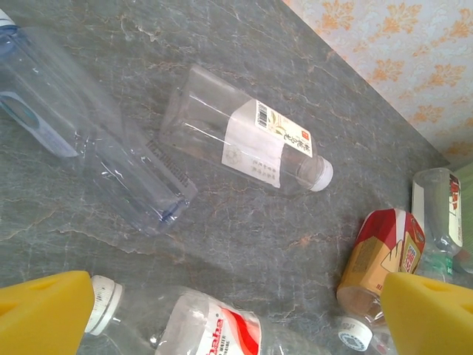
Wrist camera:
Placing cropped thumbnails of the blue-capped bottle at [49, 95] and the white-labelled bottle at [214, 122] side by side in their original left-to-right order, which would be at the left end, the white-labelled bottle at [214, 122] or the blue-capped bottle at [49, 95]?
The blue-capped bottle.
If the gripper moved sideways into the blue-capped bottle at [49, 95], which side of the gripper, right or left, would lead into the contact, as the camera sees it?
Left.
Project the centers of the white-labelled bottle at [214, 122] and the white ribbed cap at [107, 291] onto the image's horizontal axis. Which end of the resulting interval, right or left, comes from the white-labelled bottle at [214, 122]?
Right.
